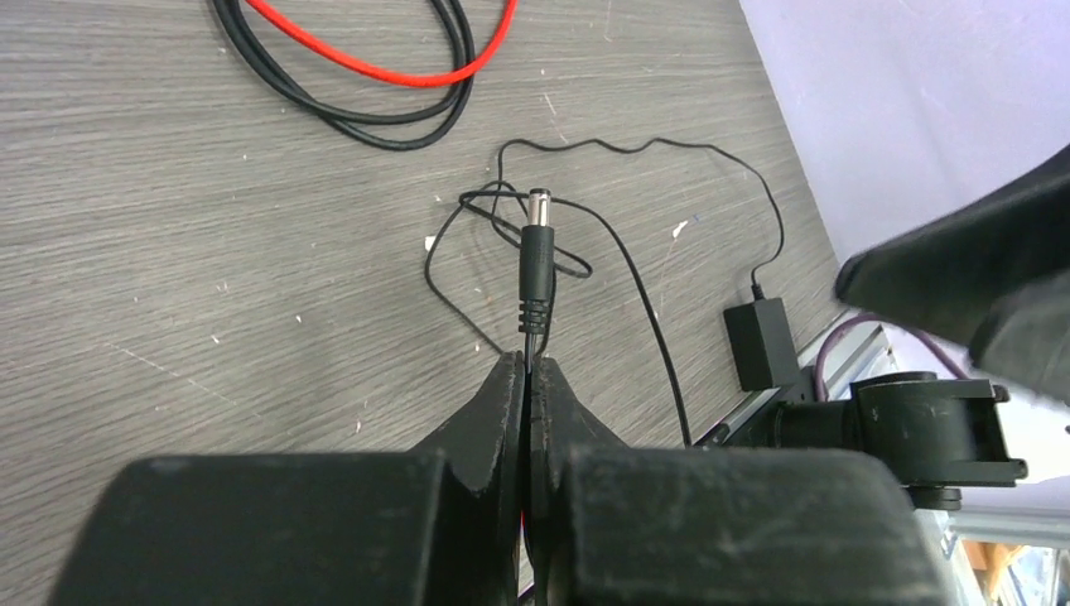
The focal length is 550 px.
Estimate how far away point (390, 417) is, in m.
0.261
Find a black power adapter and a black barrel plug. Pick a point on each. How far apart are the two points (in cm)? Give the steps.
Black power adapter: at (760, 341), depth ≈ 43.4 cm
Black barrel plug: at (536, 246), depth ≈ 13.0 cm
Difference in the image plane ≈ 18.4 cm
Depth difference = 43.4 − 13.0 = 30.4 cm
Straight-line distance = √(difference in the image plane² + depth difference²) = √(18.4² + 30.4²) = 35.5 cm
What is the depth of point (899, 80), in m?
0.565
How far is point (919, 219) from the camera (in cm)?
58.7
